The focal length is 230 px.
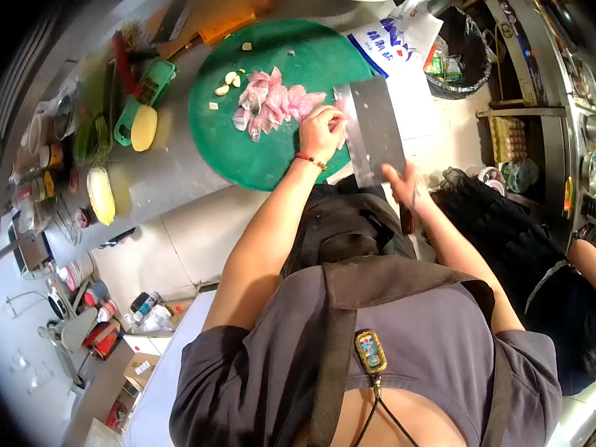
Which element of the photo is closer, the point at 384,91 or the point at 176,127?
the point at 384,91

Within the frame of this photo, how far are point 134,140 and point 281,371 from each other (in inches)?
24.37

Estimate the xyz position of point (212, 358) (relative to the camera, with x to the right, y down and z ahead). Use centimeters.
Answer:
(-8.4, 12.6, 18.0)

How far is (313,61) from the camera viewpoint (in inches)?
16.00

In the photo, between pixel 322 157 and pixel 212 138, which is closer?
pixel 322 157

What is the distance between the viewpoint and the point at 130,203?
0.58 metres

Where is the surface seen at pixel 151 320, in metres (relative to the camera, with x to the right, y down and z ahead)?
(-1.232, 0.771, 1.494)

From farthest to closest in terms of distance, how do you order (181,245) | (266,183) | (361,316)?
1. (181,245)
2. (266,183)
3. (361,316)

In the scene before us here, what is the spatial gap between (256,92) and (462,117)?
157.6 centimetres

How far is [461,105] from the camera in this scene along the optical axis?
116.8 centimetres

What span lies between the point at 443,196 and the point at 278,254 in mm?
1130

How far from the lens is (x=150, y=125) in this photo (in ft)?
1.51

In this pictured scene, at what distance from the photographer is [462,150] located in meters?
1.31

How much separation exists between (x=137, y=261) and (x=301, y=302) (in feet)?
6.69

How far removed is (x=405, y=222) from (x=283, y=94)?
0.37 metres

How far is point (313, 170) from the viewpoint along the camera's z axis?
393 mm

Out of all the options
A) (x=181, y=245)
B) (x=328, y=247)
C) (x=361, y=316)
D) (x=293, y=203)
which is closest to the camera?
(x=361, y=316)

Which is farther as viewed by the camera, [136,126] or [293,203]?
[136,126]

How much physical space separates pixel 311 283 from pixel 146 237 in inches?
72.56

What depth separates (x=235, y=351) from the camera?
18.2cm

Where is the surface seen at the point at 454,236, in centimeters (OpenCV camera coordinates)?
(25.9, 1.8, 31.7)

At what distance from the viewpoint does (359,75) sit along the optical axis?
0.41 m

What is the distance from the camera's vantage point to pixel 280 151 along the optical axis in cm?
47.1
